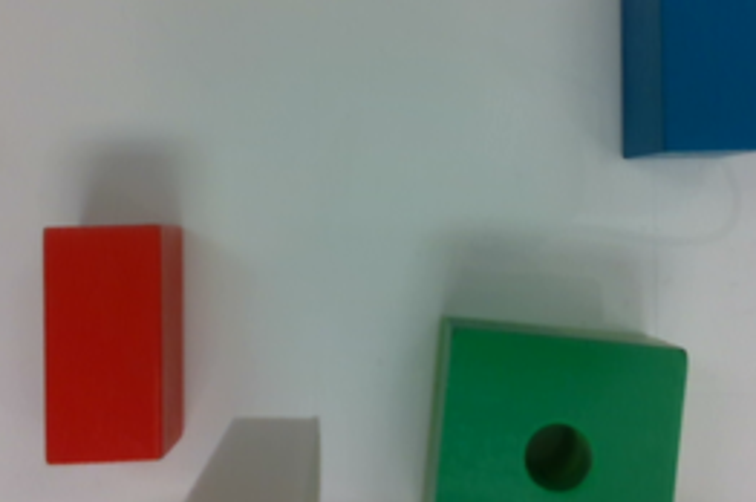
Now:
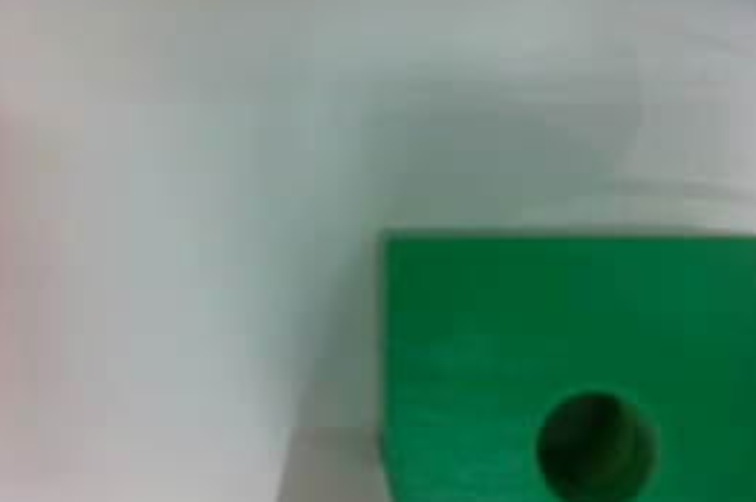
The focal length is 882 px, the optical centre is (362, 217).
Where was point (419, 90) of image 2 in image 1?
[464, 232]
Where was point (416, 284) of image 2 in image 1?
[459, 354]
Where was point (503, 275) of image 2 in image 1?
[508, 351]
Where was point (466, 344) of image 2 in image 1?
[486, 390]
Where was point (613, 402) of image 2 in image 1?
[572, 428]
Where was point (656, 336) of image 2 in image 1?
[595, 390]
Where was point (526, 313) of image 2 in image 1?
[521, 373]
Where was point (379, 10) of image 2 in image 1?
[442, 183]
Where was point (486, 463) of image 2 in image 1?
[495, 458]
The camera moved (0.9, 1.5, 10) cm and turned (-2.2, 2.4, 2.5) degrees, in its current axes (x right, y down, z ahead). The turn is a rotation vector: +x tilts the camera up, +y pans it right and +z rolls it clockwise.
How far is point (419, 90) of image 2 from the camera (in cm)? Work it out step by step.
Same point in image 1: (464, 232)
Lens distortion: small
Corrected for the turn = (464, 232) rotated by (2.2, -2.4, -2.5) degrees = (427, 194)
Disparity in y = 194 - 90 = 104 px
Pixels from centre = 194 - 217 = -23 px
Depth = (focal length × move down - pixels from centre × move ahead) / disparity = (882 × 1.5 - (-23) × 10) / 104 = (1323 - (-230)) / 104 = 1553 / 104 = 14.9 cm
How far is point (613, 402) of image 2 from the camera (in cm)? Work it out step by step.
Same point in image 1: (572, 428)
Lens distortion: small
Corrected for the turn = (572, 428) rotated by (2.2, -2.4, -2.5) degrees = (540, 382)
Disparity in x = 540 - 613 = -73 px
Pixels from centre = 540 - 362 = 178 px
Depth = (focal length × move right - pixels from centre × move ahead) / disparity = (882 × 0.9 - 178 × 10) / (-73) = (793.8 - 1780) / (-73) = -986.2 / (-73) = 13.5 cm
